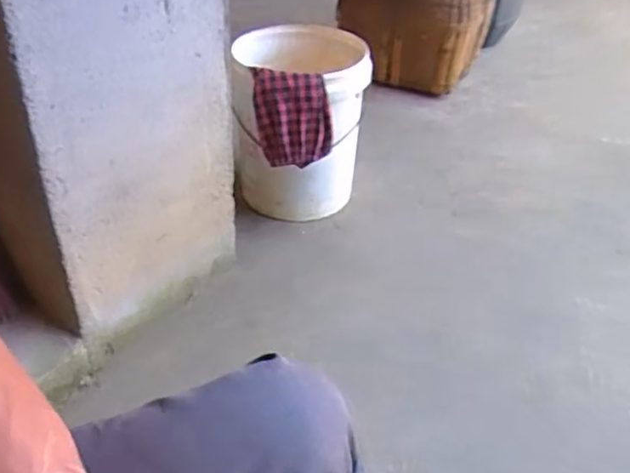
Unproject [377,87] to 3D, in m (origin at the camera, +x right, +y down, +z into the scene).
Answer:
(0.207, -0.504, 2.030)

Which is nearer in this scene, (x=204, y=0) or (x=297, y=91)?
(x=204, y=0)

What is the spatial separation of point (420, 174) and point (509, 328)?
51.5cm

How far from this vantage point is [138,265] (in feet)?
3.385

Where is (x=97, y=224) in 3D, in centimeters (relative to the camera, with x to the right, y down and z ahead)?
(-33.0, -1.9, 90.6)

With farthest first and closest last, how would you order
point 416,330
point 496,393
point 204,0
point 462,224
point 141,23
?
point 462,224 > point 416,330 > point 496,393 > point 204,0 > point 141,23

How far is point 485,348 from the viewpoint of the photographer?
1.123 meters

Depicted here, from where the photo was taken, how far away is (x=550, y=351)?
3.694ft

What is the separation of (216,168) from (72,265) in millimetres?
330

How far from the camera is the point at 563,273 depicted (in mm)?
1289

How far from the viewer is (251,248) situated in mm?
1334

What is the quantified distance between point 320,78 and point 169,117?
0.341m

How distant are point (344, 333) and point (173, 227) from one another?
0.372 metres

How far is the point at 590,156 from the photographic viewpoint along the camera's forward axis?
1706 mm

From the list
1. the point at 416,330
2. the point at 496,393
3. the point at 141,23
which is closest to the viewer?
the point at 141,23

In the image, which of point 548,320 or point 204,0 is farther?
point 548,320

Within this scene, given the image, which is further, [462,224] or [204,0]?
[462,224]

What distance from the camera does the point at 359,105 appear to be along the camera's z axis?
1300 millimetres

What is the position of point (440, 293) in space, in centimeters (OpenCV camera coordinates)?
(24.5, 11.0, 121.4)

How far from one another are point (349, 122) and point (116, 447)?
100.7cm

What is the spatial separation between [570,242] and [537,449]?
0.562 meters

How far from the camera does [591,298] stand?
1.237 m

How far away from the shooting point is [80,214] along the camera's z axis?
87.1cm
